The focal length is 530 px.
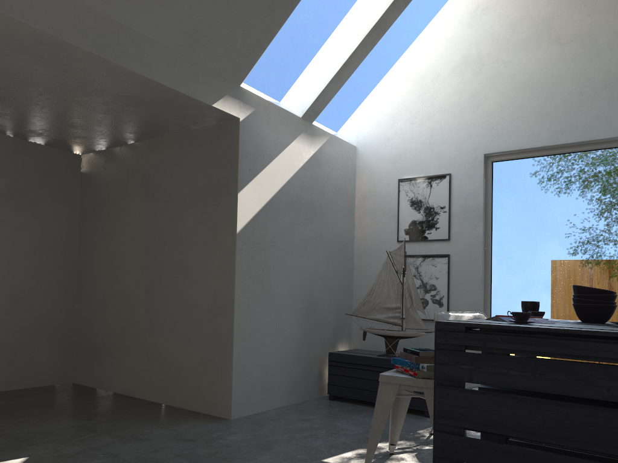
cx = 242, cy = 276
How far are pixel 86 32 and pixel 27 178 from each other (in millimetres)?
2099

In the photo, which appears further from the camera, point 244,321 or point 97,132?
point 97,132

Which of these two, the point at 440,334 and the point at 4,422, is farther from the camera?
the point at 4,422

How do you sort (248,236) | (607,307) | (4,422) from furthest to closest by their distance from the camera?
1. (248,236)
2. (4,422)
3. (607,307)

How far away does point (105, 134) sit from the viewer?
14.0 feet

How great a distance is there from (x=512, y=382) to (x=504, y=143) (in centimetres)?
290

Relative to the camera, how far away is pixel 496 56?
4379mm

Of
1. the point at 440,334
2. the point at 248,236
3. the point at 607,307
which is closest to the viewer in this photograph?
the point at 440,334

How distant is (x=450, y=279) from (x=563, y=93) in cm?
167

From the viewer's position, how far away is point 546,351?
6.65 ft

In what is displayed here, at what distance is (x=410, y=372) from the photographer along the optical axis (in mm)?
2662

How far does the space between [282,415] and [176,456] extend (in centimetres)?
123

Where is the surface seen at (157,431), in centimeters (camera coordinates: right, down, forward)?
(-55, 97, 329)

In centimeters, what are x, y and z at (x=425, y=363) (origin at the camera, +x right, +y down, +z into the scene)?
(90, 43, 263)

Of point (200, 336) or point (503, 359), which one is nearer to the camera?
point (503, 359)

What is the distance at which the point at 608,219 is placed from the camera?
3929 mm

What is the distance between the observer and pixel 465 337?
2.22 meters

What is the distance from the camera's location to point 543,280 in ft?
13.7

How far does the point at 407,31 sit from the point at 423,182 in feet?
29.9

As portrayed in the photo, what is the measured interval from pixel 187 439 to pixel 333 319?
6.90 feet

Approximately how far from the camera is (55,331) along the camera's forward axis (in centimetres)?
474

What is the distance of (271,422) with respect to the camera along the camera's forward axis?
3.65 metres

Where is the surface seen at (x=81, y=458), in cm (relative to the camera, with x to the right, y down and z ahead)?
(-85, 94, 272)
